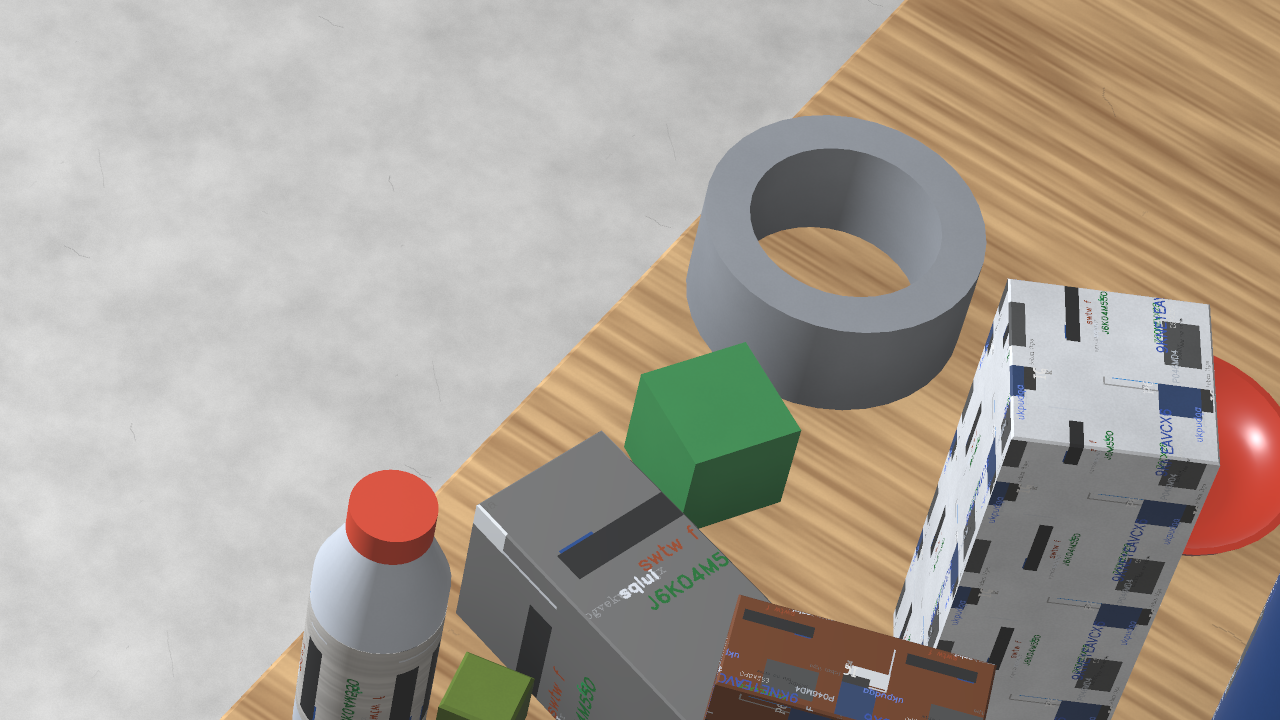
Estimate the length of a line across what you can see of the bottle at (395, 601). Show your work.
Physical size: about 4.6 cm
Opposite edges: (310, 589), (446, 609)
Size in pixels = sqrt((446 - 310)^2 + (609 - 589)^2) = 137 px
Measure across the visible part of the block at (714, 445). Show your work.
Physical size: about 6.3 cm
Opposite edges: (686, 360), (737, 515)
Size in pixels = sqrt((737 - 686)^2 + (515 - 360)^2) = 163 px
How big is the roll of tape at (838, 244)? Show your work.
Physical size: about 12.0 cm
Opposite edges: (787, 399), (878, 124)
Size in pixels = sqrt((878 - 787)^2 + (399 - 124)^2) = 290 px
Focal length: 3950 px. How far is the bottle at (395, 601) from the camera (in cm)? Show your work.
Distance from the camera = focal length * physical size / size in pixels = 3950 * 4.6 / 137 = 132.6 cm
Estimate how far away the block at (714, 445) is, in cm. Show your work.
Distance from the camera = focal length * physical size / size in pixels = 3950 * 6.3 / 163 = 152.7 cm
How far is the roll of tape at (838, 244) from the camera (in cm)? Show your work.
Distance from the camera = focal length * physical size / size in pixels = 3950 * 12.0 / 290 = 163.4 cm
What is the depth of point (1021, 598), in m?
1.352
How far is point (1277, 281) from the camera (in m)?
1.615
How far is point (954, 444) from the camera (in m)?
1.392
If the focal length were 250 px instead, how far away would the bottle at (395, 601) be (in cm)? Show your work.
Distance from the camera = focal length * physical size / size in pixels = 250 * 4.6 / 137 = 8.4 cm
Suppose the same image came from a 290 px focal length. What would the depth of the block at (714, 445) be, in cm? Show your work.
Distance from the camera = focal length * physical size / size in pixels = 290 * 6.3 / 163 = 11.2 cm
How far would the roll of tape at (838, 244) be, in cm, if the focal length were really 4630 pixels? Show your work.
Distance from the camera = focal length * physical size / size in pixels = 4630 * 12.0 / 290 = 191.6 cm
